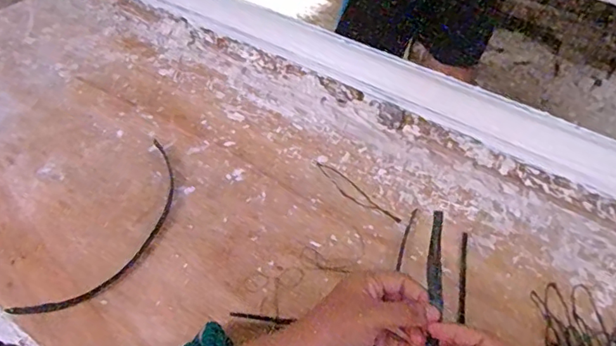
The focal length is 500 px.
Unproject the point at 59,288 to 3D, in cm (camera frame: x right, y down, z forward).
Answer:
(-24.8, 11.5, 48.0)

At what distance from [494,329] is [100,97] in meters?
0.58

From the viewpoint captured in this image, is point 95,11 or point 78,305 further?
point 95,11

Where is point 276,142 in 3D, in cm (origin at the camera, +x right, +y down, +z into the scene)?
(-4.3, -4.1, 66.3)

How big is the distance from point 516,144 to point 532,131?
0.03 m

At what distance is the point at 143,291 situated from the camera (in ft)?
1.61

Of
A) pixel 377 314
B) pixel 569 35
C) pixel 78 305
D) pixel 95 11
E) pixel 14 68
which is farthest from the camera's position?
pixel 569 35

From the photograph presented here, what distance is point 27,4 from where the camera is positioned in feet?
2.88

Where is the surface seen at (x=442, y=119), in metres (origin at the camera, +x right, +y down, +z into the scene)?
(0.166, -0.068, 0.640)

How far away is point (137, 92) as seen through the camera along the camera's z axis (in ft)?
2.33

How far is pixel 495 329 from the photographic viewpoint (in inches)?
19.91

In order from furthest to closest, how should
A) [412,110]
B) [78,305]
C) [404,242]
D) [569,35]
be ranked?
[569,35]
[412,110]
[404,242]
[78,305]

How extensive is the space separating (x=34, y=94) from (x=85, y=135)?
12.5cm

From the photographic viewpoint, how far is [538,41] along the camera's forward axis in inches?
85.30

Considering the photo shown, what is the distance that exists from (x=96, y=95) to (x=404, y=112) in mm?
439

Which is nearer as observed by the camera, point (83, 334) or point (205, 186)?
point (83, 334)

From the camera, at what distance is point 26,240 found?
0.52m

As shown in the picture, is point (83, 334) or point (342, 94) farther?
point (342, 94)

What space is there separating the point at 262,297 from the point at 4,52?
0.60 meters

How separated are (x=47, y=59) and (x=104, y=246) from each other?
39.3 centimetres

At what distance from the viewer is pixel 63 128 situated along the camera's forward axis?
0.65 meters

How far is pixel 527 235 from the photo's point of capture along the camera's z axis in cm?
59.2

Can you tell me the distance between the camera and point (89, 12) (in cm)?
85.3
